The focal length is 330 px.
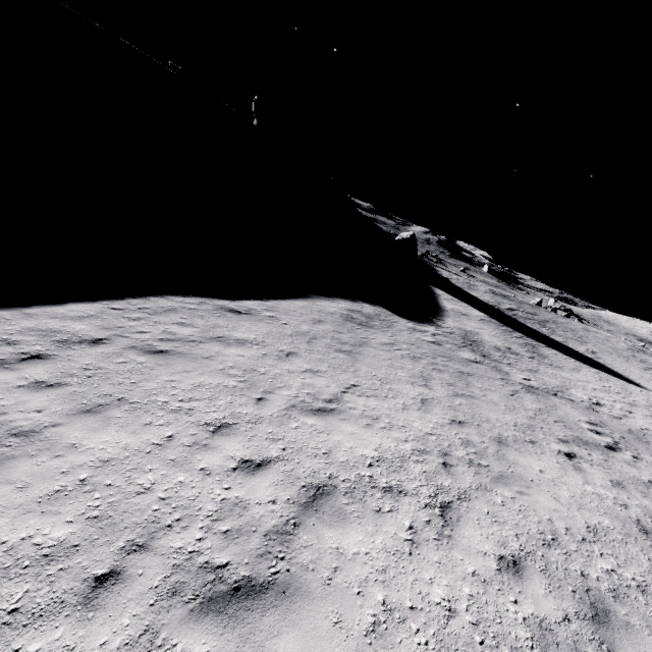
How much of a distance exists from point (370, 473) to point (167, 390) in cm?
437

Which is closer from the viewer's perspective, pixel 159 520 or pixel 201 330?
pixel 159 520

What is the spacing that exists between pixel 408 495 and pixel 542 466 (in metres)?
4.56

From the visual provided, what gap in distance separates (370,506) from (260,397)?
3.32 metres

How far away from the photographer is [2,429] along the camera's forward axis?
4859 mm

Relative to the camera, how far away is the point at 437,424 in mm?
8336

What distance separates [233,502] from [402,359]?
29.6 ft

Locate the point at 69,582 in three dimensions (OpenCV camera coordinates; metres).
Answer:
(-2.59, 2.59, 3.29)

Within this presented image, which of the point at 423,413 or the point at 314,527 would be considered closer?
the point at 314,527

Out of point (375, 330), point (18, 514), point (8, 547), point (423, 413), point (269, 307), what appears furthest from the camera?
point (375, 330)

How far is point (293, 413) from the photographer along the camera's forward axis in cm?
711

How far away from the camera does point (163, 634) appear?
3094 millimetres

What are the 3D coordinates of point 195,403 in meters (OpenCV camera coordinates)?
(-2.64, 1.57, 6.56)

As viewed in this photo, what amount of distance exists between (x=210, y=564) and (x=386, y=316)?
16220mm

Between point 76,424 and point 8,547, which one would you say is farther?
point 76,424

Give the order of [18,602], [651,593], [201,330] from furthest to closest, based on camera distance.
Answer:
[201,330], [651,593], [18,602]

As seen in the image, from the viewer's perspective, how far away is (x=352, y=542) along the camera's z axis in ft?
14.8

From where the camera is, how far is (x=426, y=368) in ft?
40.5

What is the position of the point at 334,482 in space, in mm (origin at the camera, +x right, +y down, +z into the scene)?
(146, 2635, 5492)

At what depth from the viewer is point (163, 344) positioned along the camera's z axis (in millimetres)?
8352

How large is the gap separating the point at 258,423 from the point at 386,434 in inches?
112

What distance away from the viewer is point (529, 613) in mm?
4172

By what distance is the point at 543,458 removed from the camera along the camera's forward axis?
27.4ft
